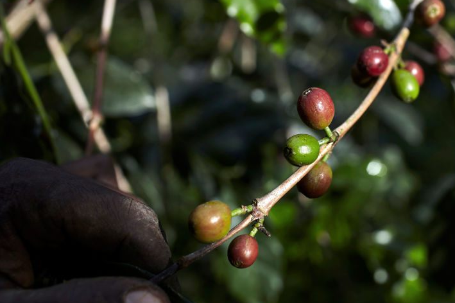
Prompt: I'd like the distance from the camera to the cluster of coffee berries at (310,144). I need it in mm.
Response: approx. 274 millimeters

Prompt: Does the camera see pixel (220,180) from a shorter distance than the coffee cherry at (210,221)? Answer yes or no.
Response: no

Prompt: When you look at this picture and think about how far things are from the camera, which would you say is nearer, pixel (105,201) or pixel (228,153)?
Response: pixel (105,201)

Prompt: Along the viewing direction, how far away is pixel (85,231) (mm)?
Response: approx. 276 millimeters

